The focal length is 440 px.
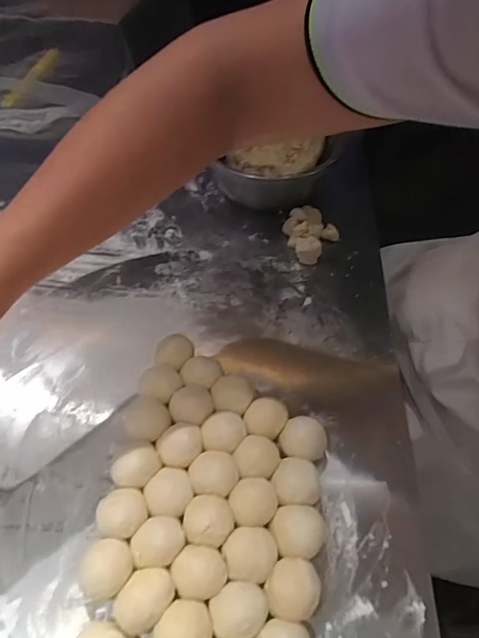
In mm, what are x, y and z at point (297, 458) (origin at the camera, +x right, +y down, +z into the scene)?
(53, 126, 399)

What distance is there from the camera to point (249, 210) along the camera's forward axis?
2.150ft

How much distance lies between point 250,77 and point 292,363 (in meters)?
0.296

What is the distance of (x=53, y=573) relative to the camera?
37.1 cm

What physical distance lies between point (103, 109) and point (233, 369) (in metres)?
0.290

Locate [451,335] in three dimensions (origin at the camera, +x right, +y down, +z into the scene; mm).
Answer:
(234, 18, 487)

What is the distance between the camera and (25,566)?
0.374 metres

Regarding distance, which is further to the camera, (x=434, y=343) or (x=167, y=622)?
(x=434, y=343)

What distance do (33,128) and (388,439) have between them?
2.427 ft

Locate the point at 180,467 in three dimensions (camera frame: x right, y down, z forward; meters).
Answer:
(-0.053, 0.134, 0.398)

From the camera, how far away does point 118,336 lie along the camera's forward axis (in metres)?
0.510

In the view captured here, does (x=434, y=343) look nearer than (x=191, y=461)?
No

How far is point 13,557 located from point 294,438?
10.34 inches

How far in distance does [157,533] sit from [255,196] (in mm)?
445

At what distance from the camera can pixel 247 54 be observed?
288mm

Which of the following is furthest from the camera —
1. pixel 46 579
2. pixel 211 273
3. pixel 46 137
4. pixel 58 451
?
pixel 46 137

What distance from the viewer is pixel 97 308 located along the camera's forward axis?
53.4 centimetres

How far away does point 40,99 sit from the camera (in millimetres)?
830

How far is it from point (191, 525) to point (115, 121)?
30.8 cm

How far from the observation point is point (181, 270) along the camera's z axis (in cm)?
57.9

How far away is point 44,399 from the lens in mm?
462

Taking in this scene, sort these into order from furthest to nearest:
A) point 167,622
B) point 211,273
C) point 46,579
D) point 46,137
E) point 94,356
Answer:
point 46,137 > point 211,273 > point 94,356 > point 46,579 > point 167,622

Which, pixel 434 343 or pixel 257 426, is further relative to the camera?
pixel 434 343
